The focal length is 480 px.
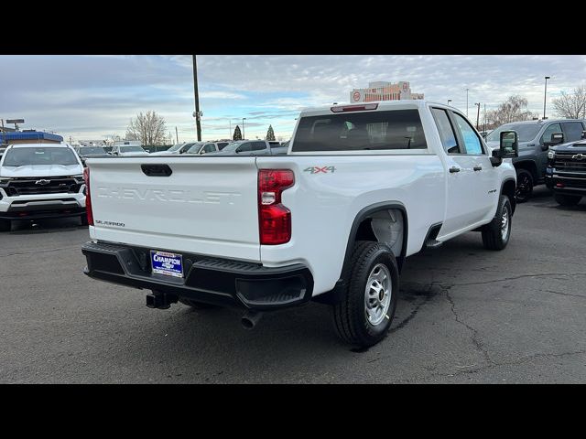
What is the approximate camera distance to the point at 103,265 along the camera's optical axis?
3.77 metres

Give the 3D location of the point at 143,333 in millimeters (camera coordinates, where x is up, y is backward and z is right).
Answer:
(-1020, -4340, -1340)

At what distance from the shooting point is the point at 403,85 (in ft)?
40.8

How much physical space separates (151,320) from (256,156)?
2.40 metres

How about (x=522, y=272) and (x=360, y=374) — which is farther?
(x=522, y=272)

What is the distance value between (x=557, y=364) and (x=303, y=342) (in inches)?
74.6

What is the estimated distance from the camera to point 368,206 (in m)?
3.72

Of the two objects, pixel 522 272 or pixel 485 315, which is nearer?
pixel 485 315

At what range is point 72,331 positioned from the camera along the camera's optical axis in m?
4.43

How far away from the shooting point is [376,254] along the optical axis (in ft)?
12.3

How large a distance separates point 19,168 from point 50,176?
86cm

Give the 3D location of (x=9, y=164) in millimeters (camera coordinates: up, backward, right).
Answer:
(1185, -10375, -6063)

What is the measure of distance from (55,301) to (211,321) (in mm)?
1961

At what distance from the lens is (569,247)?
285 inches

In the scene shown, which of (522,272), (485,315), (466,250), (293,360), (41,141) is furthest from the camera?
(41,141)

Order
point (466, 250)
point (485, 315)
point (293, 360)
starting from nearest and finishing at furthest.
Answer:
point (293, 360), point (485, 315), point (466, 250)

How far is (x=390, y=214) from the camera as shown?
4371mm

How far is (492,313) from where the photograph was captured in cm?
459

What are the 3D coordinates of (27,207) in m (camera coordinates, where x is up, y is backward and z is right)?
(0.24, -9.50, -5.19)

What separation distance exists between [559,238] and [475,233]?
4.31 ft

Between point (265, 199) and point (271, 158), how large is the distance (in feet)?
0.84

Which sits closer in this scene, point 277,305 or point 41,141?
point 277,305

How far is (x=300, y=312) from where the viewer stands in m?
4.73
